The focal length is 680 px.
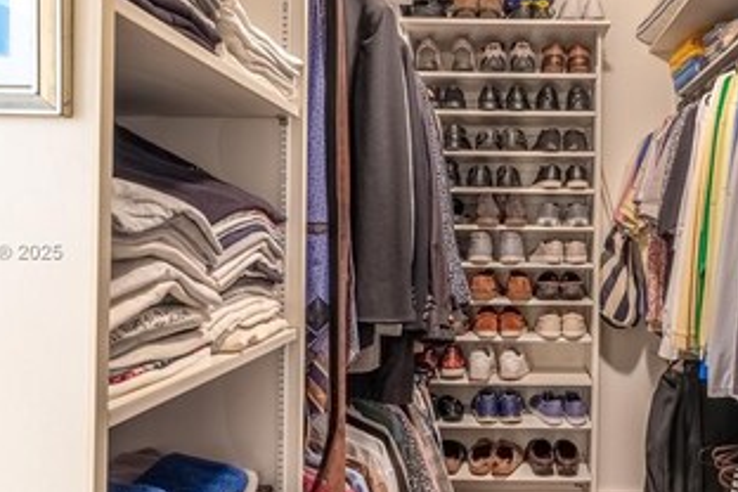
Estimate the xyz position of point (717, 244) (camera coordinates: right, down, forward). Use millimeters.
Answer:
(716, -3, 1289)

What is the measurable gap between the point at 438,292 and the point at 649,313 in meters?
0.90

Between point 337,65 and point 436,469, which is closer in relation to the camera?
point 337,65

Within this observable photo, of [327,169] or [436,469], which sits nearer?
[327,169]

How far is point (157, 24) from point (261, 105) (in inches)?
12.9

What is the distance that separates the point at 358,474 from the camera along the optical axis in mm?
1338

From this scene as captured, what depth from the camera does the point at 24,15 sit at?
23.0 inches

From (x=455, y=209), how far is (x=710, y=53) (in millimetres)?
1096

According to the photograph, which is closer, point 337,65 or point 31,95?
point 31,95

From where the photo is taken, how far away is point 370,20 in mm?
1310

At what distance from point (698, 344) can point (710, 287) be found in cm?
18

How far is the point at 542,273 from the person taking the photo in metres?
2.62

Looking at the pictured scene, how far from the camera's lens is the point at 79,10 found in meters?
0.59

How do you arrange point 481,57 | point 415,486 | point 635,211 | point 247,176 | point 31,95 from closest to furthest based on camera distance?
1. point 31,95
2. point 247,176
3. point 415,486
4. point 635,211
5. point 481,57

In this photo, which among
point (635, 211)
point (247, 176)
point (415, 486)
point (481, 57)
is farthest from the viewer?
point (481, 57)

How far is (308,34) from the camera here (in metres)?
1.13

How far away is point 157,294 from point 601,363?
2.33 meters

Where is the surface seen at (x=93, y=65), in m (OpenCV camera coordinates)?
(-0.20, -0.14, 0.58)

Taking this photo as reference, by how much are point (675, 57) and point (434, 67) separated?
36.0 inches

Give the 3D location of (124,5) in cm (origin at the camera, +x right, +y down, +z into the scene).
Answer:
(-20, -20, 63)

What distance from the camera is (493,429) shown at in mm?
2595

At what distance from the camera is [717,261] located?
1.24 meters

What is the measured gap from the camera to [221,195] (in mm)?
952
